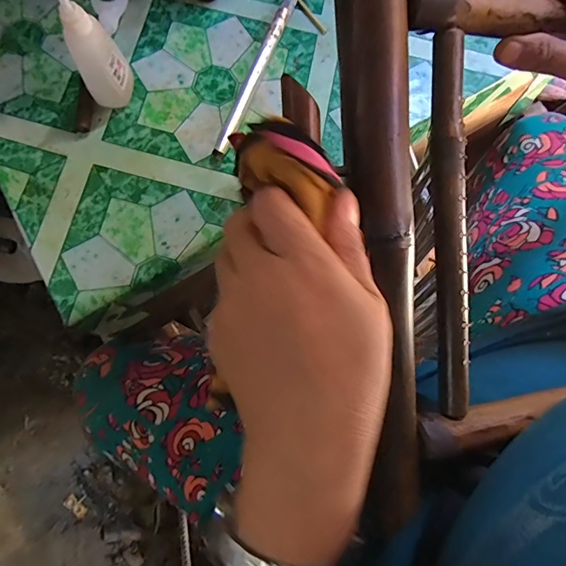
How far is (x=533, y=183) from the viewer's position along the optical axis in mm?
447

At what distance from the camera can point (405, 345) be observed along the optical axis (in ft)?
0.793

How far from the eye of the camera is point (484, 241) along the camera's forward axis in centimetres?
45.3

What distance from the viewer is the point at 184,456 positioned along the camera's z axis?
15.17 inches

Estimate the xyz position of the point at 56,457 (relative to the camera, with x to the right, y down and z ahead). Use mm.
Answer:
(-401, 309, 775)

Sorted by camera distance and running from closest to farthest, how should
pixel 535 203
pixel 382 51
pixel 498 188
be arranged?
pixel 382 51, pixel 535 203, pixel 498 188

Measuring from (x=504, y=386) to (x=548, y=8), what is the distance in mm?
257

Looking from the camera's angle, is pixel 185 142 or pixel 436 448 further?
pixel 185 142

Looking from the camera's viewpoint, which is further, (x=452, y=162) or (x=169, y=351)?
(x=169, y=351)

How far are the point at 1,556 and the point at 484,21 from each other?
94.5 centimetres

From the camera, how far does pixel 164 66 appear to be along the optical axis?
37.4 cm

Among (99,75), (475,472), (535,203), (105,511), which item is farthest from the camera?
(105,511)

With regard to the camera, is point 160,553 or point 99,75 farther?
point 160,553

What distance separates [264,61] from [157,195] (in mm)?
151

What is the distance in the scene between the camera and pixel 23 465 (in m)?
0.756

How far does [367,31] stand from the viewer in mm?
211

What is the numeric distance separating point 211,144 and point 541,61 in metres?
0.245

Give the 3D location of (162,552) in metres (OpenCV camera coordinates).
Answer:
(-0.215, 0.485, 0.785)

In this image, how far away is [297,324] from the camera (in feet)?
0.580

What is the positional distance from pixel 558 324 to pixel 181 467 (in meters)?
0.356

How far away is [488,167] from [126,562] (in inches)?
33.34

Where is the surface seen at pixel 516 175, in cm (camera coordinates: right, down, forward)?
(26.9, -12.4, 46.7)

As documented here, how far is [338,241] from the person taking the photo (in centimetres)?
19.8
